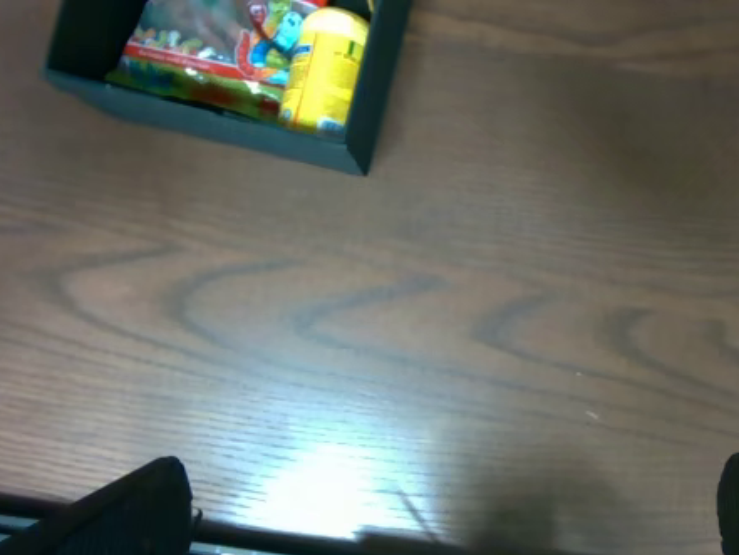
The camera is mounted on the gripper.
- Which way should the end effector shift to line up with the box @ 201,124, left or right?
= left
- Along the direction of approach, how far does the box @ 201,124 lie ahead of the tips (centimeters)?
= 32.5
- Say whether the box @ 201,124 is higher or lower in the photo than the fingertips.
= higher
